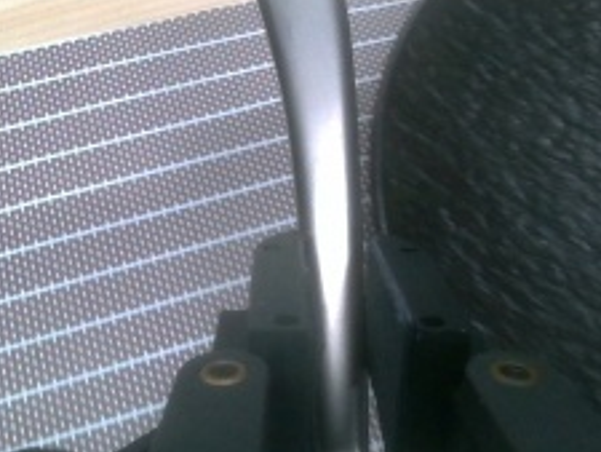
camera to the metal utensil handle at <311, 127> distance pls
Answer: About 9.9 cm
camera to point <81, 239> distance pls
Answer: About 15.7 cm
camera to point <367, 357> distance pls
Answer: About 9.4 cm
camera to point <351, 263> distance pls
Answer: About 9.6 cm
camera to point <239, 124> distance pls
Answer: About 17.4 cm
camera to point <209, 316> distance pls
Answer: About 15.2 cm
